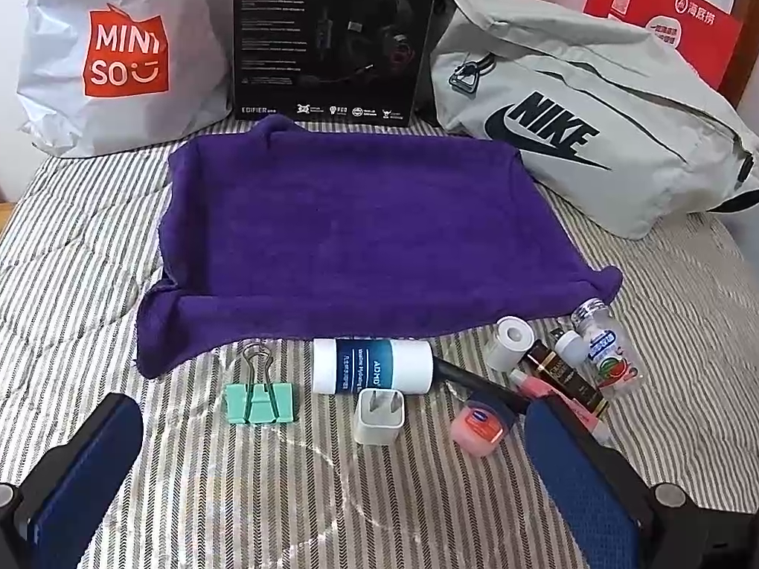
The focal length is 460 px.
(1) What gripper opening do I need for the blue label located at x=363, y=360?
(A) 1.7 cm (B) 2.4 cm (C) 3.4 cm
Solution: (C) 3.4 cm
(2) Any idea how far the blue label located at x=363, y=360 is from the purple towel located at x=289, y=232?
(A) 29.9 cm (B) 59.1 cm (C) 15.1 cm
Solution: (C) 15.1 cm
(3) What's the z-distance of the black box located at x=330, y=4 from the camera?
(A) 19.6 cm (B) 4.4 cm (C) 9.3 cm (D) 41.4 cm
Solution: (D) 41.4 cm
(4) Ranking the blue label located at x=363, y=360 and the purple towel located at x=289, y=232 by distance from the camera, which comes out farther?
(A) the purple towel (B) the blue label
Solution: (A) the purple towel
